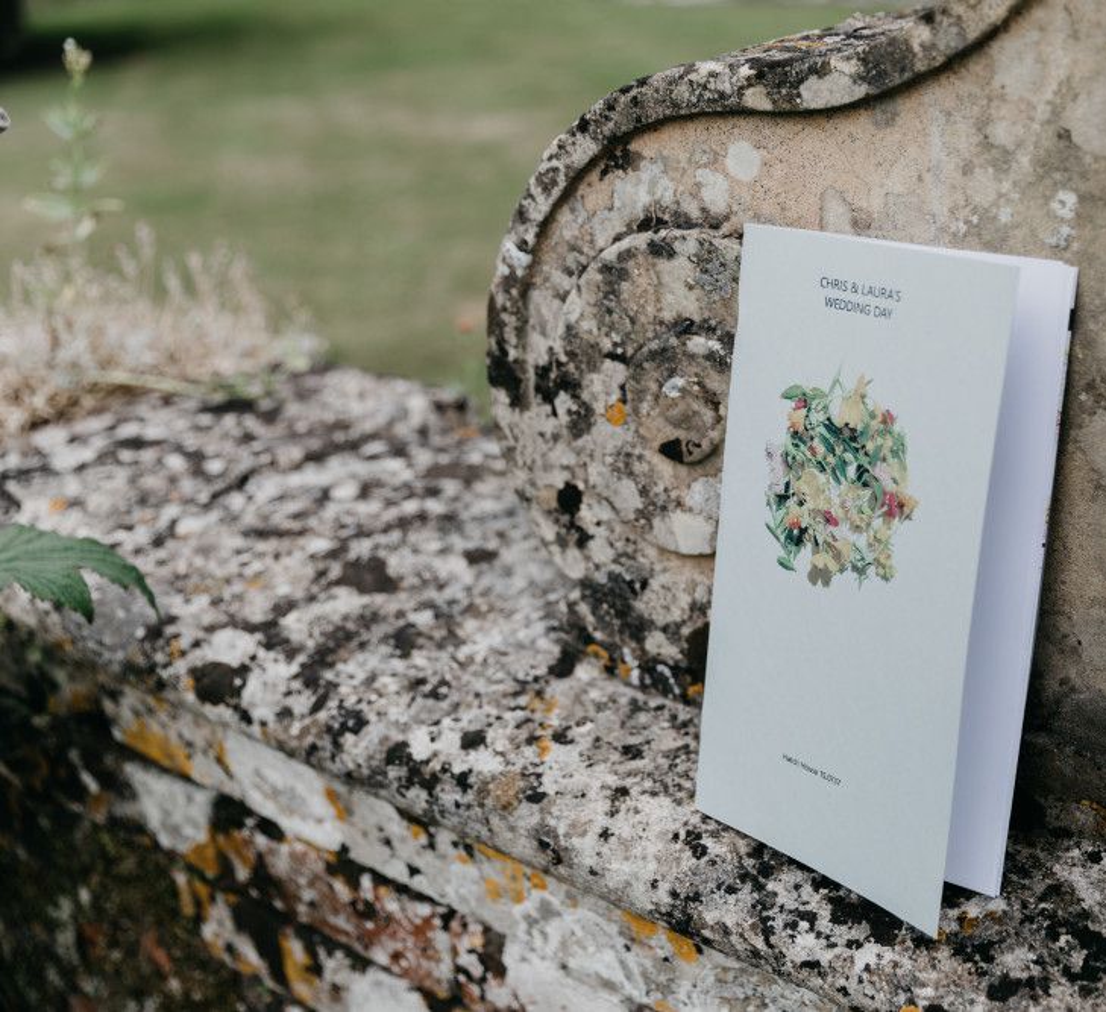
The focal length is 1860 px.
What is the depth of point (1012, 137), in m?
0.568
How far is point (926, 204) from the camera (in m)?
0.590
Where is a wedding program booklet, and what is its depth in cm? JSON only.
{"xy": [879, 559], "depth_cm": 59.3}
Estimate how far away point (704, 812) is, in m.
0.669
